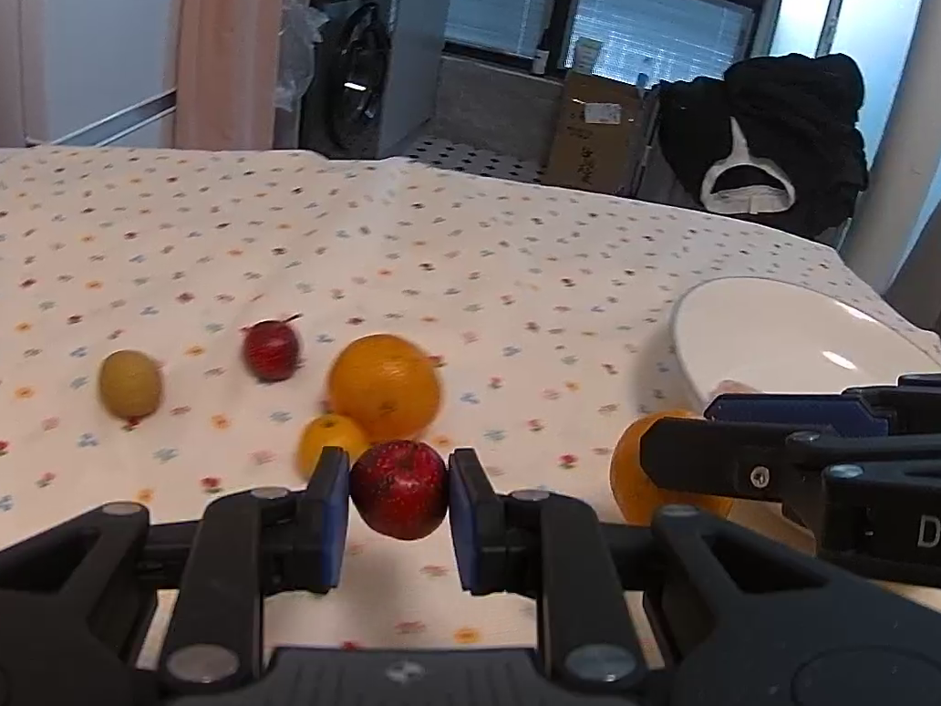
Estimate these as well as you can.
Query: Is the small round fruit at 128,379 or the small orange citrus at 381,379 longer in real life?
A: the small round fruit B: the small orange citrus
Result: B
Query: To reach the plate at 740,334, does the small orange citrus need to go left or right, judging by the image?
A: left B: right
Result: B
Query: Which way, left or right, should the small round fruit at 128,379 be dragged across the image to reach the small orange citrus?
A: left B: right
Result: B
